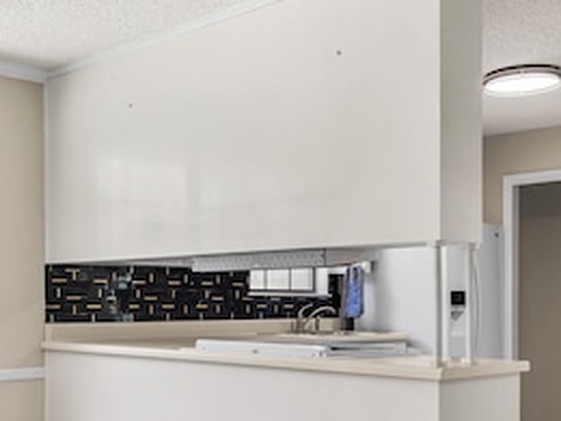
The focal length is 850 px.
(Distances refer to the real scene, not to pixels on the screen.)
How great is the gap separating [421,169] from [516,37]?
171cm

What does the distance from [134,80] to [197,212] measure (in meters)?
0.91

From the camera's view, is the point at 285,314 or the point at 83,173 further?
the point at 285,314

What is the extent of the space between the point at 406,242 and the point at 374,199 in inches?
9.2

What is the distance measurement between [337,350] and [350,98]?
3.59ft

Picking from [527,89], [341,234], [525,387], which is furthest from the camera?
[525,387]

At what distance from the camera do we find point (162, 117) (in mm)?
4599

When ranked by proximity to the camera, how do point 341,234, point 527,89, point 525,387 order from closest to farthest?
point 341,234
point 527,89
point 525,387

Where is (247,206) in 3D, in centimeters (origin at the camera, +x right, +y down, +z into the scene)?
(-17, -2, 416)

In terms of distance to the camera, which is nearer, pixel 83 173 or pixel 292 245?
pixel 292 245

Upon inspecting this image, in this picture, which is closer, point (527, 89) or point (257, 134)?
point (257, 134)

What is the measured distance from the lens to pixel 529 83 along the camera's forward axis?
5488mm

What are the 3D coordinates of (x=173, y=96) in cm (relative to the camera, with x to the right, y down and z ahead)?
(-57, -60, 455)

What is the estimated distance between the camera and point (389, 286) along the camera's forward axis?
6.56 m

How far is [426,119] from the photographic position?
11.5 feet

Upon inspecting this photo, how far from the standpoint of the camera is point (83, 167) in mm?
5036

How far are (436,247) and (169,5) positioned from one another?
176cm

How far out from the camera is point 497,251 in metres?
7.58

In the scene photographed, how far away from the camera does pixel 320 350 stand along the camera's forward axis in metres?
3.76

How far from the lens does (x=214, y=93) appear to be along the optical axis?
14.2 ft

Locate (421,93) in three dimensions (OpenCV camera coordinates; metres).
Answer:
(0.54, -0.45, 3.52)

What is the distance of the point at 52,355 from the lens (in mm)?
5042

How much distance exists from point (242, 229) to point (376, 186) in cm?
81
